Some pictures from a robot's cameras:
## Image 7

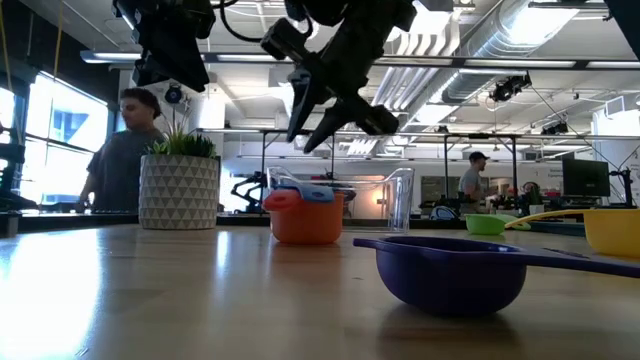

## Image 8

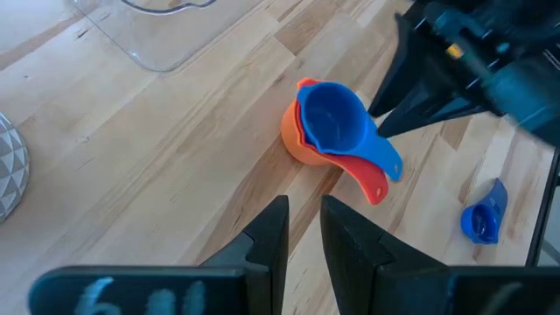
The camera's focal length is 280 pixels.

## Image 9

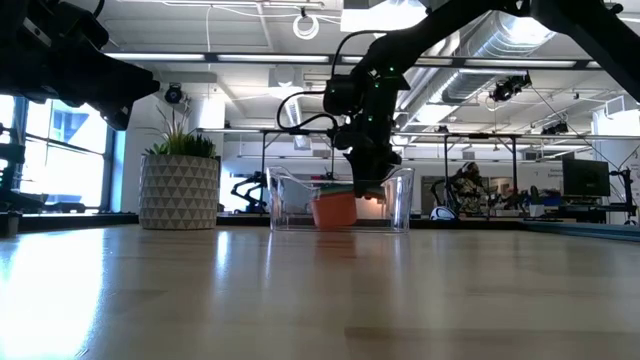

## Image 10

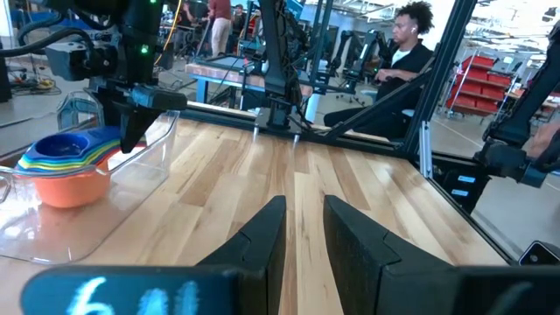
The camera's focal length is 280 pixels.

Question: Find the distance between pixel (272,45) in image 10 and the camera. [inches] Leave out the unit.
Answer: 24.3

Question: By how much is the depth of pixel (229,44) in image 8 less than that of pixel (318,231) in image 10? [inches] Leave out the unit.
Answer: 2.9

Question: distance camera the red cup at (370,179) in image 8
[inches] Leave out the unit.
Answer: 11.3

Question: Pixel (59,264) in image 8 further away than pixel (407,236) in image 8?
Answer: No

